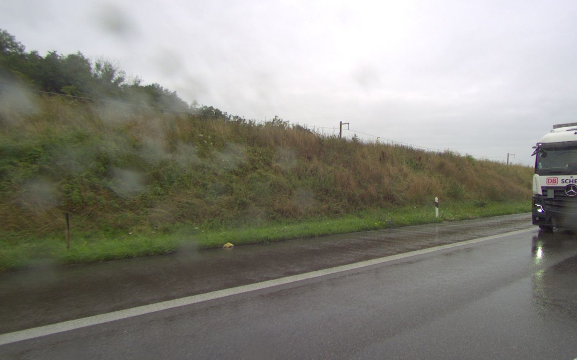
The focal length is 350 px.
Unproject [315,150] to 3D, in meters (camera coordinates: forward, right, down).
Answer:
(21.16, 1.62, -1.73)

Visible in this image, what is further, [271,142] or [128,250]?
[271,142]

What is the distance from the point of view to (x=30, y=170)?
34.8ft

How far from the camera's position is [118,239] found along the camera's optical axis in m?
9.36

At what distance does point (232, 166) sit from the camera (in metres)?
15.7

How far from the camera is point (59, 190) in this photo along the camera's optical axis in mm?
10227

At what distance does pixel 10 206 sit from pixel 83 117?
5570 mm

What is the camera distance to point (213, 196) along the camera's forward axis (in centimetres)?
1342

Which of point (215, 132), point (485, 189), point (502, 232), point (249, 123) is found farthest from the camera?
point (485, 189)

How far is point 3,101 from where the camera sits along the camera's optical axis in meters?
13.1

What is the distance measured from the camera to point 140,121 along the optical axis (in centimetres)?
1641

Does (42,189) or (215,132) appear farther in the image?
(215,132)

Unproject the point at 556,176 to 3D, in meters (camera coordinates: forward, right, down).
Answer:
(11.69, 9.15, -0.11)

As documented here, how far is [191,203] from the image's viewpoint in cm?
1259

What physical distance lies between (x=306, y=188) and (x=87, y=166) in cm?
870

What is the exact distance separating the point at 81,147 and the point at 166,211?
3.84m

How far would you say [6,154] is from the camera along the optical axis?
35.5 ft

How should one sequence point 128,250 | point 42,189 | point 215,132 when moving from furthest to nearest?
point 215,132
point 42,189
point 128,250

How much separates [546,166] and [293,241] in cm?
917

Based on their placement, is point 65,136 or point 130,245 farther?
point 65,136

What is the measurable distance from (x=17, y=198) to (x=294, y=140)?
14.3 meters

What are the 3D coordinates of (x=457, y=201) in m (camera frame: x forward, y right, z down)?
(23.13, 11.34, 1.37)

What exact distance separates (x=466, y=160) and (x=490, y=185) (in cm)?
468
